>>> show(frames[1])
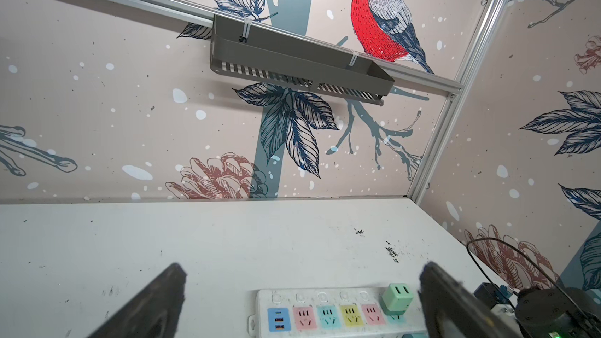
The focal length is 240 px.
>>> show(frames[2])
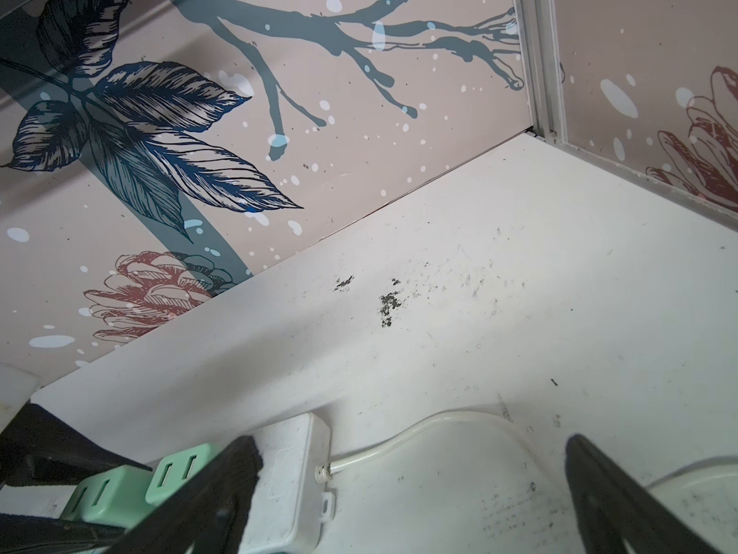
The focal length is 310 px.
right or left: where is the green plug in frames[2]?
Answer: left
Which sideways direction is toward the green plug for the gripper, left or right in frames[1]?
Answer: right
